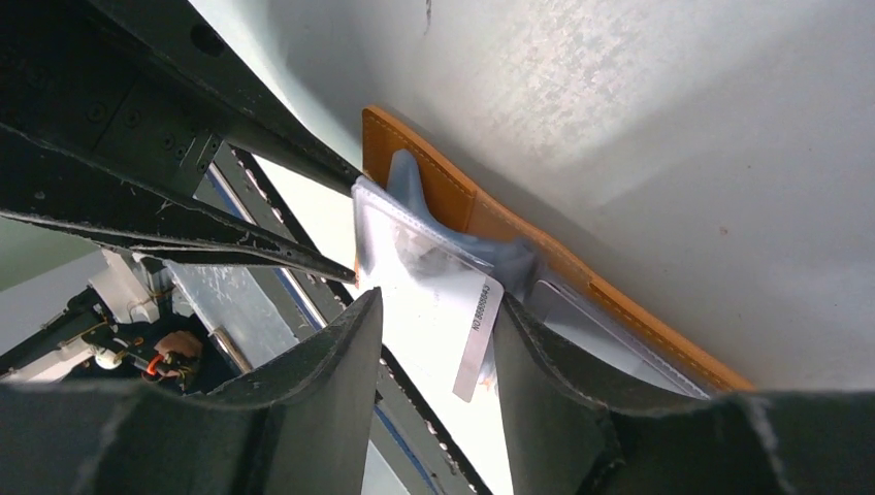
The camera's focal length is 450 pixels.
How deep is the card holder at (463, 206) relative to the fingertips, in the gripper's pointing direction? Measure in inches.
0.8 in
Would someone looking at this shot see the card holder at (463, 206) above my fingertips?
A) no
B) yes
B)
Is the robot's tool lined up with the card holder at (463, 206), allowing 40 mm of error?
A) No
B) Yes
B)
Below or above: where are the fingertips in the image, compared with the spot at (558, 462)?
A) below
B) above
B)
